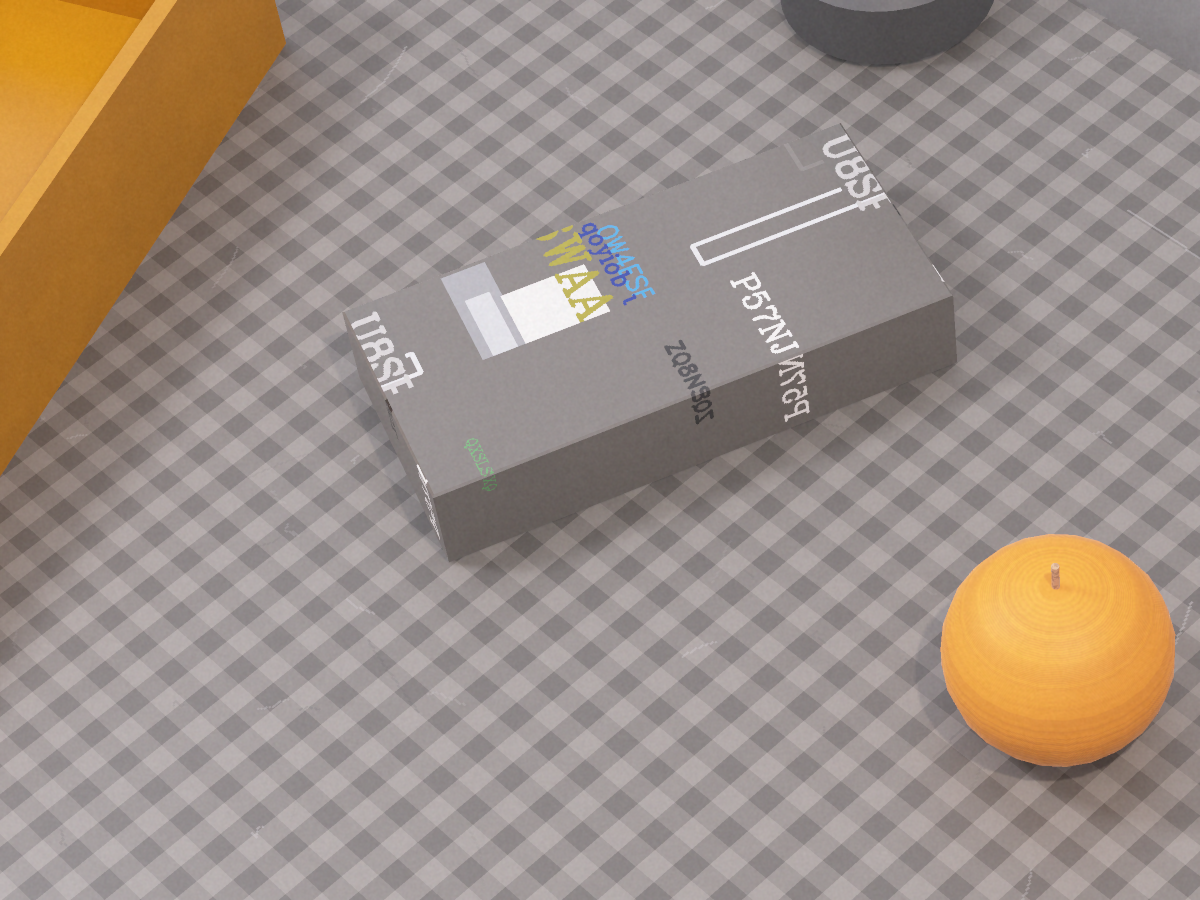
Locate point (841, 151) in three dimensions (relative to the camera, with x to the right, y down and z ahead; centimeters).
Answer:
(8.5, -10.5, 122.7)

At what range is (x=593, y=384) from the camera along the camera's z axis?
1.17 m

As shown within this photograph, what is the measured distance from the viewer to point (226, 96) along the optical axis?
131.4cm

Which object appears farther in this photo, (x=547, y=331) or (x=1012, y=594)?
(x=547, y=331)

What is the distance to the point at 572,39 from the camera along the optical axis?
1.33m

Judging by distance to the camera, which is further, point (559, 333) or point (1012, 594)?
point (559, 333)

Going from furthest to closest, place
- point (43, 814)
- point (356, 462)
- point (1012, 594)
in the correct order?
point (356, 462)
point (43, 814)
point (1012, 594)

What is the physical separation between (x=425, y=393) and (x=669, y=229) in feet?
0.35

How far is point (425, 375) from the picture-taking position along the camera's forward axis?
118.5 centimetres

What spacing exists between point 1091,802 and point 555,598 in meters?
0.19

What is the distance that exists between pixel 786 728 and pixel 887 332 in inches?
5.77

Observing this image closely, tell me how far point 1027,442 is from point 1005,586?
0.13m

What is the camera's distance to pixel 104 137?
123.6 centimetres

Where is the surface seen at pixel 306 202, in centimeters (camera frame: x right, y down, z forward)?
(-10.8, -9.1, 129.4)

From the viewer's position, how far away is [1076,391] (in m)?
1.19

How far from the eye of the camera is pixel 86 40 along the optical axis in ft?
4.46

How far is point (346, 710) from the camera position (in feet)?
3.76

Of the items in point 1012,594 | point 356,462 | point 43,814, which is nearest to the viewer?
point 1012,594

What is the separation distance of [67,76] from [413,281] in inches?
7.14

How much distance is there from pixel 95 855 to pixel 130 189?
264mm

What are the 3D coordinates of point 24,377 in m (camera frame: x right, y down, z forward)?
(-0.201, -0.025, 1.226)

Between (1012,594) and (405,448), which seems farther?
(405,448)

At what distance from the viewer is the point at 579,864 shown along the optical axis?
1099 mm
